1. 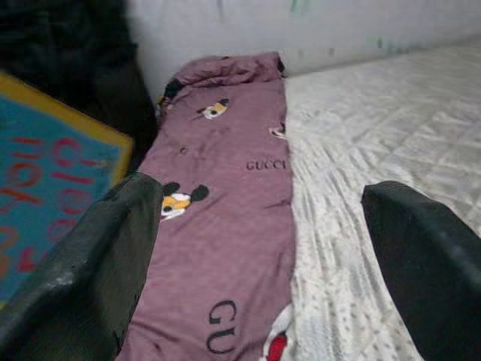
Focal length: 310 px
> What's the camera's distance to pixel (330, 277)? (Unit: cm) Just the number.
49
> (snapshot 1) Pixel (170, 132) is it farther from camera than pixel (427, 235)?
Yes.
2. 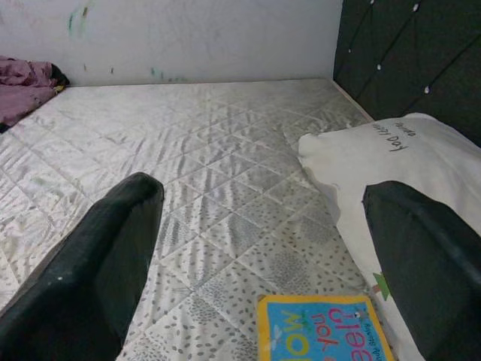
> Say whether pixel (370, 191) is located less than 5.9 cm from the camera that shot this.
No.
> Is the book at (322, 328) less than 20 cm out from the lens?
No.
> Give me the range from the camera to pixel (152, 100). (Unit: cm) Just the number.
127
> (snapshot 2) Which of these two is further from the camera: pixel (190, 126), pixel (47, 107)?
pixel (47, 107)
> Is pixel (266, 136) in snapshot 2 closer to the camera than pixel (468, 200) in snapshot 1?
No.
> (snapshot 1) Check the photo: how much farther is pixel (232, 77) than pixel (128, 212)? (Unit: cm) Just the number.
114
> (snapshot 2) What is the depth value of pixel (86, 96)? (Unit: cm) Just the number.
132
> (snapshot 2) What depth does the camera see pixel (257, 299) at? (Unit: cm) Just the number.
51
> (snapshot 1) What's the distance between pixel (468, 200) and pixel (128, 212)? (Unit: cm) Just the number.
65
